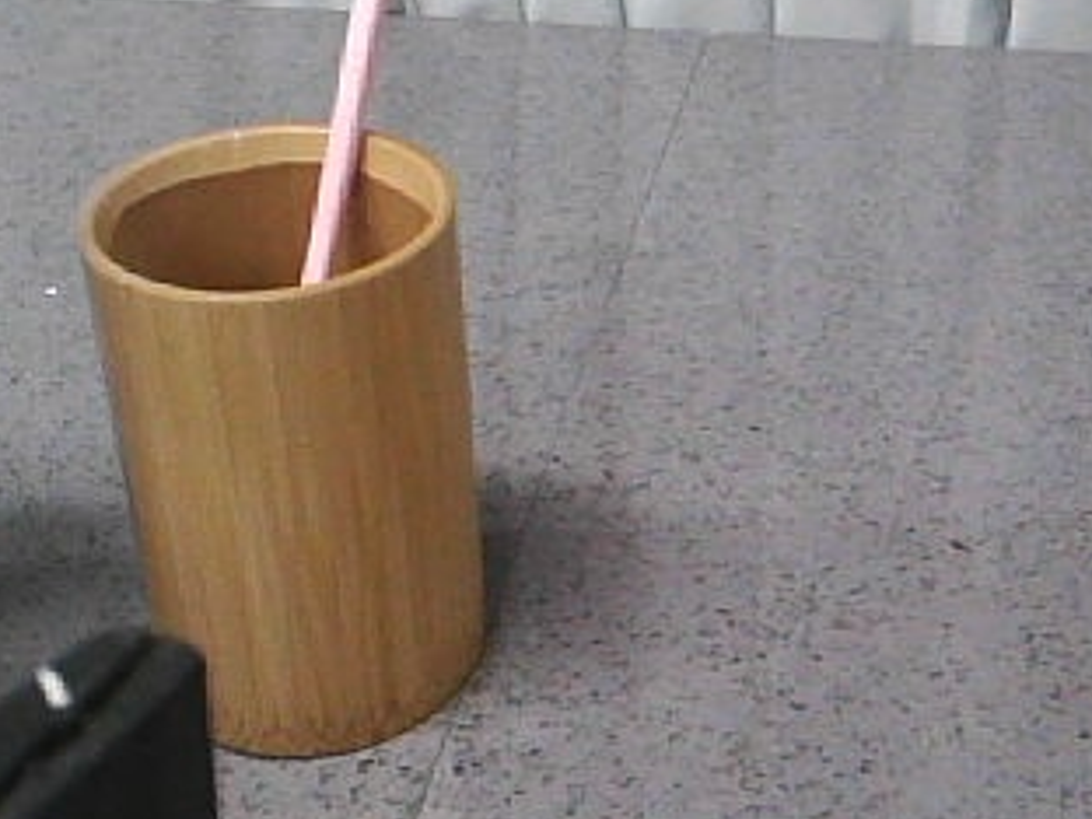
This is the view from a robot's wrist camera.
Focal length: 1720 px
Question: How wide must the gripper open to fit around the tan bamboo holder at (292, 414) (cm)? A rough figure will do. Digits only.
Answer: 8

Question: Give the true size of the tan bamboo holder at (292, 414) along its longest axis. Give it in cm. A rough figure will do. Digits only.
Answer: 15

